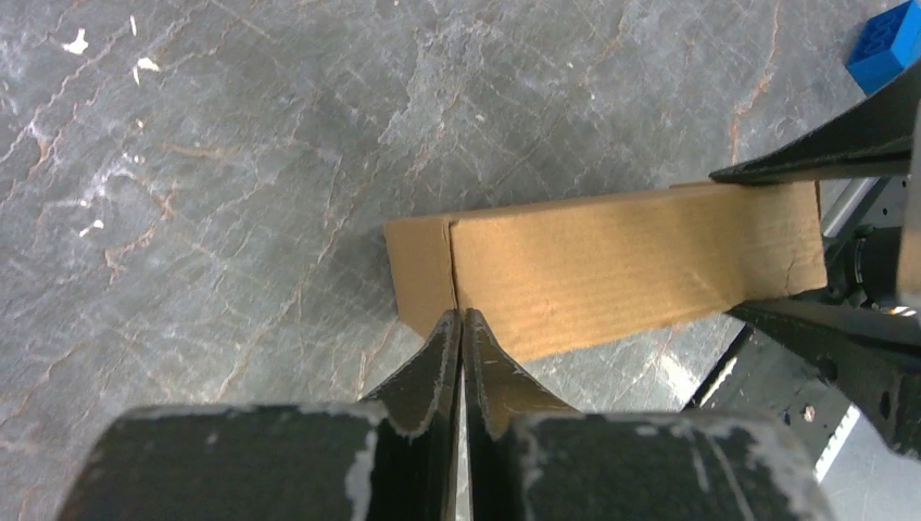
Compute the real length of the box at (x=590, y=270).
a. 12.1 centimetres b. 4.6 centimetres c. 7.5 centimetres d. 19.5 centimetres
d
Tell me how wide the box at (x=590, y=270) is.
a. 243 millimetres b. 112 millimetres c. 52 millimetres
c
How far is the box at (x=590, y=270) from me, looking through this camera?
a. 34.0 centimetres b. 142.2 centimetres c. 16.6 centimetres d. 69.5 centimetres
c
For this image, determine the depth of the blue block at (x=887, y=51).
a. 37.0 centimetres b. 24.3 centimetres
a
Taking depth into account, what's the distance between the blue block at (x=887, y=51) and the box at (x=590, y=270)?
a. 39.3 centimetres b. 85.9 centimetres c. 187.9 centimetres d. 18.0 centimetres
a
